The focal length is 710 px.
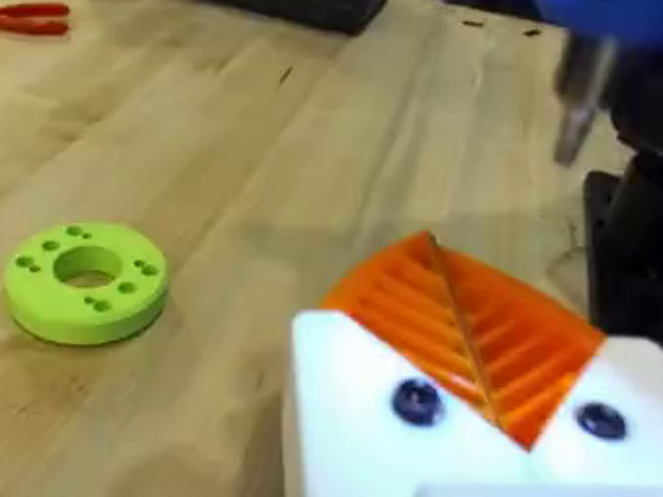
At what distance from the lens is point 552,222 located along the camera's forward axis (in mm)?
544

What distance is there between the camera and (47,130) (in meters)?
0.533

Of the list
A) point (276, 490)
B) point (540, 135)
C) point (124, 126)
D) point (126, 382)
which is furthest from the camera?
point (540, 135)

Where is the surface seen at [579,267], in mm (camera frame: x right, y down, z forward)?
(166, 12, 502)

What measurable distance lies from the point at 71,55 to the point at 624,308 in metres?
0.513

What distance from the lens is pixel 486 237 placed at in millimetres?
512

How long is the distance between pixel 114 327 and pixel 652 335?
30.9 centimetres

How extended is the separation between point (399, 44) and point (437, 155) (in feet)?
0.811

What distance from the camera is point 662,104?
1.342 ft

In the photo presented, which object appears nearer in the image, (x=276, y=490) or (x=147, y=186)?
(x=276, y=490)

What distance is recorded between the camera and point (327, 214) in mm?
504

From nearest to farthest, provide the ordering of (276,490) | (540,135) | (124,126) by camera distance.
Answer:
1. (276,490)
2. (124,126)
3. (540,135)

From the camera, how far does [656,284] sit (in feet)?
1.545

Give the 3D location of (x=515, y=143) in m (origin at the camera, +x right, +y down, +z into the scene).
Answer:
(0.159, -0.092, 0.640)

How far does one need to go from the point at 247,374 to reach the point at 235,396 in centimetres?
1.6

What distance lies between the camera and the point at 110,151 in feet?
1.711

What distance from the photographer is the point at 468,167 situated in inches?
23.23

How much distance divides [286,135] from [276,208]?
0.354 feet

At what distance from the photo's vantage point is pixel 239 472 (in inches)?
12.74

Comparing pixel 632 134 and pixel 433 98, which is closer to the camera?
pixel 632 134

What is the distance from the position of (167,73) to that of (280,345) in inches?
14.06

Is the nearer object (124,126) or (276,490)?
(276,490)

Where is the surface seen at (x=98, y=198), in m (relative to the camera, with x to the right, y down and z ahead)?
(-0.159, -0.034, 0.473)
